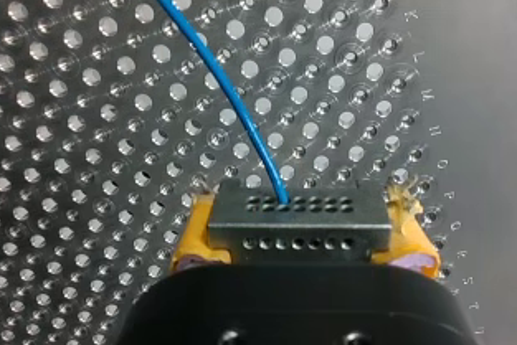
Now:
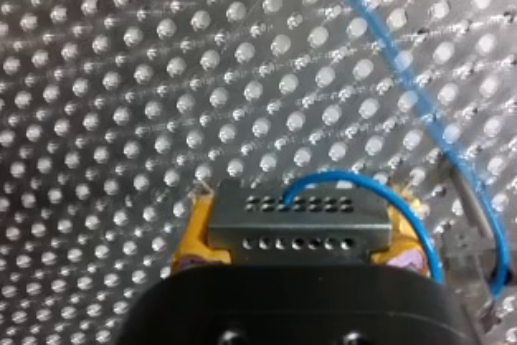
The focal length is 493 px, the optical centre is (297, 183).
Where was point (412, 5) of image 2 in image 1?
out of view
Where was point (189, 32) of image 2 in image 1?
out of view
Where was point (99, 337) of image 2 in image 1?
out of view
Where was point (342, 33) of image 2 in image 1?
out of view
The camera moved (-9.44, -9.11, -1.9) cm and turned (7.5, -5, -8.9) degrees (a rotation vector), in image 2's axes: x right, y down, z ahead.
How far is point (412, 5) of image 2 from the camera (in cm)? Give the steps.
Match in image 1: out of view, so can't triangulate
Depth ≈ 24.2 cm
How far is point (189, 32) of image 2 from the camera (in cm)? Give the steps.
Match in image 1: out of view, so can't triangulate
Depth ≈ 26.6 cm
